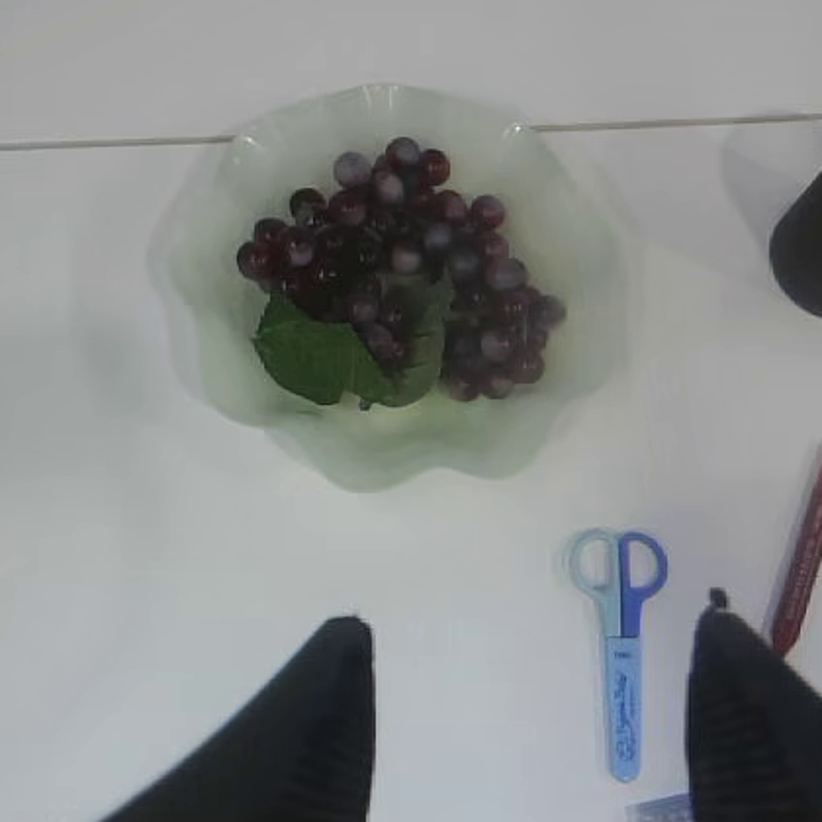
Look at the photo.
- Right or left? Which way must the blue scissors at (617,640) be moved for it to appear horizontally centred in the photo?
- Left
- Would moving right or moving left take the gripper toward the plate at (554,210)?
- Right
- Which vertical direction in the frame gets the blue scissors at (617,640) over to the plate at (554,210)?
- Up
